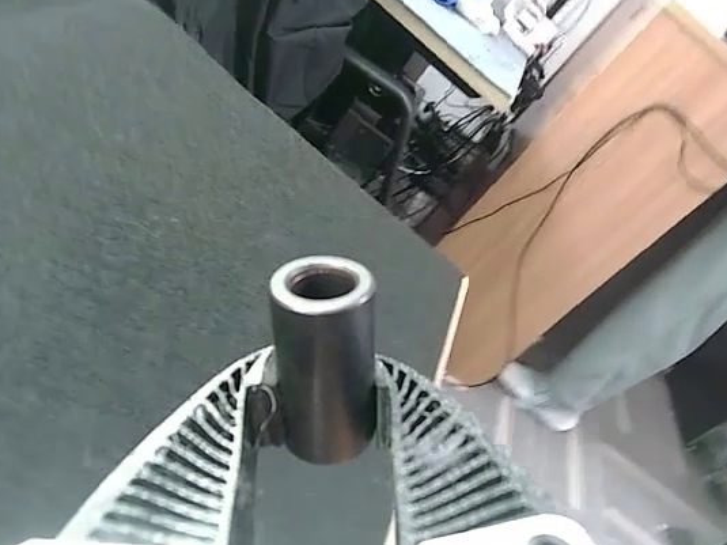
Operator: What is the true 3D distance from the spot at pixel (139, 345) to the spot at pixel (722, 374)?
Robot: 224.1 cm
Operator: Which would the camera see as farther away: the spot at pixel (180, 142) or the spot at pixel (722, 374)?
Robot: the spot at pixel (722, 374)
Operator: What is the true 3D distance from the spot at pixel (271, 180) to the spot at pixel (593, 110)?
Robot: 88.5 cm
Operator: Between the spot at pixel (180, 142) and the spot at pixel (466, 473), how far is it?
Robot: 29.9 cm
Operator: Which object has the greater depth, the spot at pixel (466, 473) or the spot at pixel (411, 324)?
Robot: the spot at pixel (411, 324)
